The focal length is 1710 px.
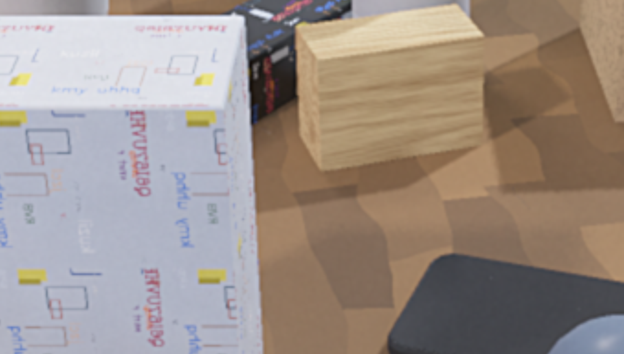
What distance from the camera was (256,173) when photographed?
0.810m

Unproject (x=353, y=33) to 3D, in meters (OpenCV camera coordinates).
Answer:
(0.019, -0.067, 0.802)

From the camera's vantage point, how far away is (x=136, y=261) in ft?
1.810

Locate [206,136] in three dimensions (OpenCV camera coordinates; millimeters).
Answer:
(-32, -12, 527)

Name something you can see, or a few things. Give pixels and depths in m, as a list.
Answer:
- box [90, 261]: 0.552 m

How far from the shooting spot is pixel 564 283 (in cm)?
70.4

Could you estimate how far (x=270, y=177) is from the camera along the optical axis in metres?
0.807

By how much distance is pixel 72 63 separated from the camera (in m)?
0.551

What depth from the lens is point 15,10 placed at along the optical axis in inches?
31.56

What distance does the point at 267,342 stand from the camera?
2.268ft

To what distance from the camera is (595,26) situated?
0.888 m
